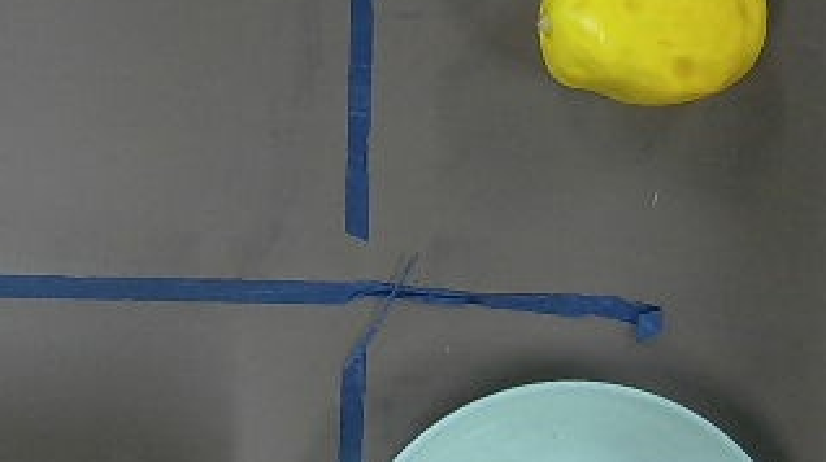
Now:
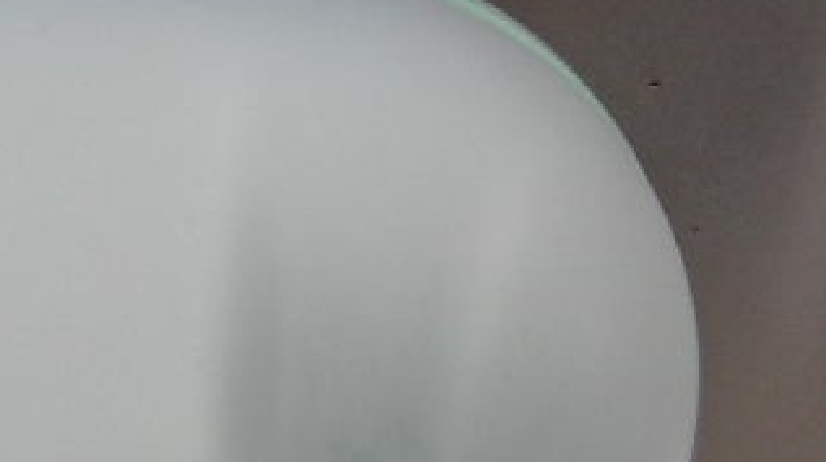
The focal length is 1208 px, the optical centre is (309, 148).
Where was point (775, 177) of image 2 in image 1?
out of view
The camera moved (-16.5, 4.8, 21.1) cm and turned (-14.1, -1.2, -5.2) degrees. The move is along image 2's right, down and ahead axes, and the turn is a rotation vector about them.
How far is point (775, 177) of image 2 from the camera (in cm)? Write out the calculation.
Same point in image 1: out of view, so can't triangulate
Estimated depth ≈ 33.0 cm
